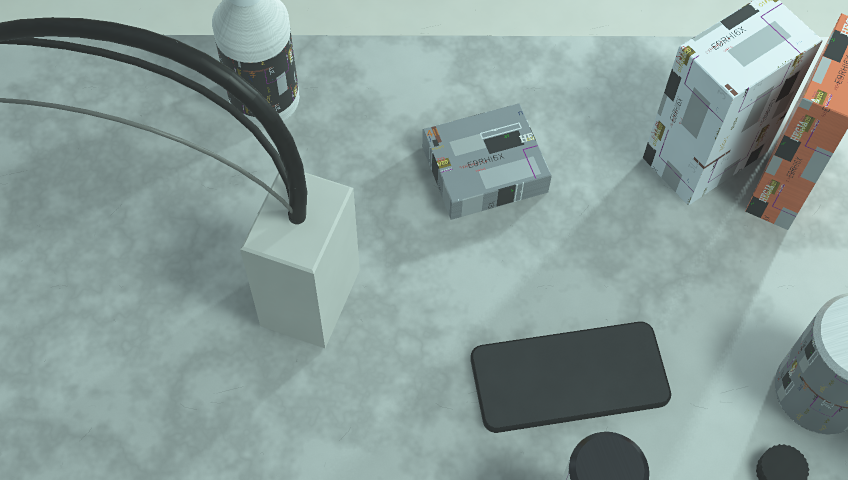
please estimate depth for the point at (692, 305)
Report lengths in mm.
977 millimetres.
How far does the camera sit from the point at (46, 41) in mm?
884 millimetres.
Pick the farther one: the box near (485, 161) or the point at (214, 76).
The box near (485, 161).
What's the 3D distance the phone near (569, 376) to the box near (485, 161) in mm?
199 millimetres.
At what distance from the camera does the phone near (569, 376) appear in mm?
937 millimetres.
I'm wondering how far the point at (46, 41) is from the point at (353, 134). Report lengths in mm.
283 millimetres.
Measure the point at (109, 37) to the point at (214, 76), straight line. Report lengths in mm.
73 millimetres.
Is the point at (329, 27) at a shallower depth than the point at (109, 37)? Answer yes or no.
No.
